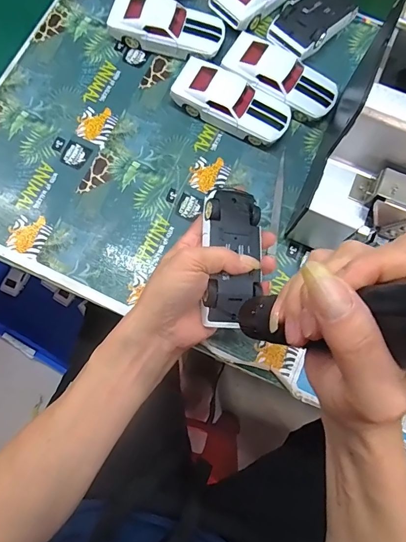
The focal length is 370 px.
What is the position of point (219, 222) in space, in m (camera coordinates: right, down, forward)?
(0.015, -0.044, 0.339)

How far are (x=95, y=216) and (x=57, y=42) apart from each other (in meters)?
0.223

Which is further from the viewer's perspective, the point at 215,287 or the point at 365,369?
the point at 215,287

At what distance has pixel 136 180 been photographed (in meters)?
0.406

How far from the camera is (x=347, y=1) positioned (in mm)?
436

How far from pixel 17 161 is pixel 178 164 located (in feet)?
0.573

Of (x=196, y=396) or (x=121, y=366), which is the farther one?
(x=196, y=396)

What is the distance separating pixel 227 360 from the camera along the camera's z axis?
366mm

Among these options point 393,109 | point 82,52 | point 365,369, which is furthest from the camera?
point 82,52

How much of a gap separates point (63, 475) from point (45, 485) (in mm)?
15

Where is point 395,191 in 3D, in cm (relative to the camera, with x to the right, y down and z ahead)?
(15.3, -6.3, 30.0)

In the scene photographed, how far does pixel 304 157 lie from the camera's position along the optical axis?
0.418 m

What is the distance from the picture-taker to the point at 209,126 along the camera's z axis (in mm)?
424

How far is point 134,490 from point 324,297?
1.435 feet

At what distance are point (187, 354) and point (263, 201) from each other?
0.733m

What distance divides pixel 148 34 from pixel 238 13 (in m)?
0.106

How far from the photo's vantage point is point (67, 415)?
31.1 centimetres

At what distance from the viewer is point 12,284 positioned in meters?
1.075

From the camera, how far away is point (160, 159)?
41.4 cm

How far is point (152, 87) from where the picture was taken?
0.434m

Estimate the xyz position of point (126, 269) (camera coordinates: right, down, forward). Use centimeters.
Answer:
(-7.9, -0.2, 38.4)

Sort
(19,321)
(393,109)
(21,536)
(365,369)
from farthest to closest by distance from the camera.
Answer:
(19,321) → (21,536) → (393,109) → (365,369)

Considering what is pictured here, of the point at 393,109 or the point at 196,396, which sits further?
the point at 196,396
